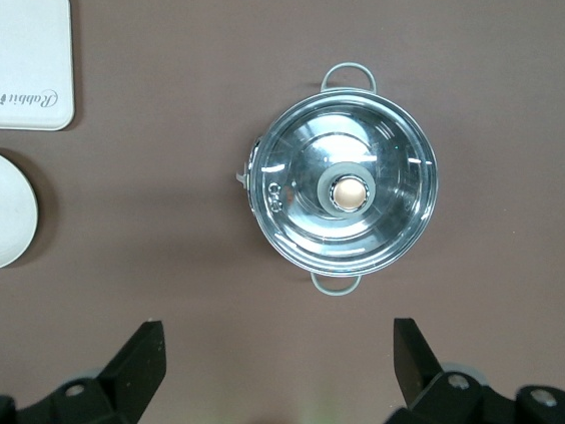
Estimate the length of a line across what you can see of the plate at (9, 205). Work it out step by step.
Real span ≈ 16.0 cm
Opposite edges: (10, 161), (10, 263)
Span in pixels = 263 - 161 = 102 px
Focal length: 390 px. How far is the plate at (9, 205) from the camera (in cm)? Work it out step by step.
Depth = focal length × real span / span in pixels = 390 × 16.0 / 102 = 61.2 cm
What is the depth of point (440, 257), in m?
0.650
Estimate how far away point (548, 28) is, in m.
0.603
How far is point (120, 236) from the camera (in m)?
0.630
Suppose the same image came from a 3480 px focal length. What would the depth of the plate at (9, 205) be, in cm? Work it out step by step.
Depth = focal length × real span / span in pixels = 3480 × 16.0 / 102 = 545.9 cm
